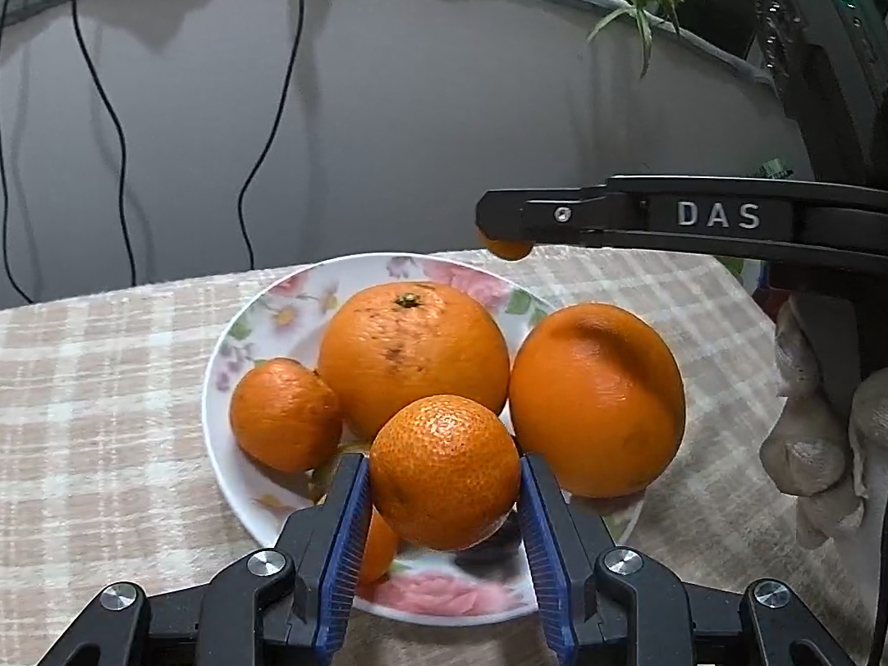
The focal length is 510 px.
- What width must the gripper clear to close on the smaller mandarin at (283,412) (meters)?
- about 0.037 meters
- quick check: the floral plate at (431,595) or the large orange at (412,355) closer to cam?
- the floral plate
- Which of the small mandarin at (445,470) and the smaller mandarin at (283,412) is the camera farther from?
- the smaller mandarin
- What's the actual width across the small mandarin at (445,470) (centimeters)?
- about 3.3 centimeters
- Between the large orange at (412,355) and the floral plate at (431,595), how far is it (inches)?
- about 3.0 inches
